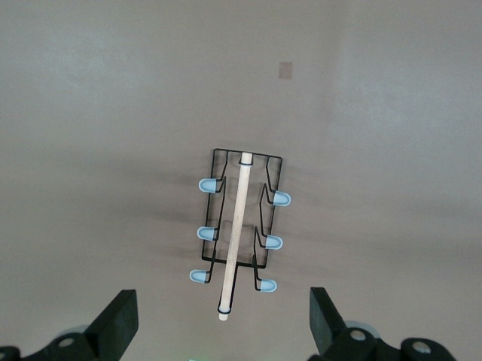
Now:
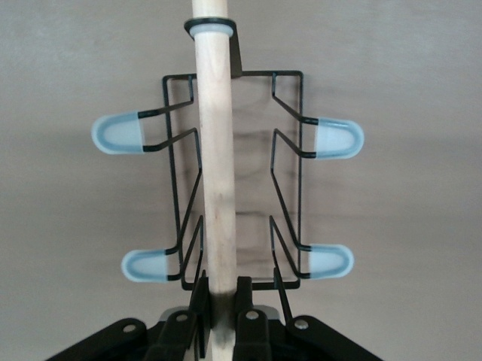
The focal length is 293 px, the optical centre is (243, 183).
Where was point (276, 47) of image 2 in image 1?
[271, 144]
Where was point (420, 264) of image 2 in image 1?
[335, 268]
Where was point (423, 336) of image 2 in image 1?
hidden
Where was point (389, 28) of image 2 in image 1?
[326, 145]
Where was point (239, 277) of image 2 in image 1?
on the gripper
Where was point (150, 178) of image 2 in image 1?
[195, 198]
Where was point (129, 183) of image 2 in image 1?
[183, 198]
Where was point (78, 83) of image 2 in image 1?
[169, 144]
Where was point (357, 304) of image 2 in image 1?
[298, 287]
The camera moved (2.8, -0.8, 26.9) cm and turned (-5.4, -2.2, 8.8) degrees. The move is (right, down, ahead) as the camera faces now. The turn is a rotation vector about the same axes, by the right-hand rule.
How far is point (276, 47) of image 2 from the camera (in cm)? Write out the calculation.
In image 1: (271, 144)
Lens distortion: small
With the camera's turn undone = (271, 144) rotated by (5.4, 2.2, -8.8) degrees = (274, 111)
Shift in y = 111 - 47 = 64 px
Pixels from centre = 111 - 183 = -72 px
Depth = (focal length * move down - pixels from centre * move ahead) / shift = (293 * (-0.8) - (-72) * 26.9) / 64 = (-234.4 - (-1936.8)) / 64 = 1702.4 / 64 = 26.6 cm
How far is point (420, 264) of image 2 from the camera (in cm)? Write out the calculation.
In image 1: (335, 268)
Lens distortion: small
With the camera's turn undone = (335, 268) rotated by (5.4, 2.2, -8.8) degrees = (355, 224)
Shift in x = 355 - 420 = -65 px
Pixels from centre = 355 - 243 = 112 px
Depth = (focal length * move right - pixels from centre * move ahead) / shift = (293 * 2.8 - 112 * 26.9) / (-65) = (820.4 - 3012.8) / (-65) = -2192.4 / (-65) = 33.7 cm
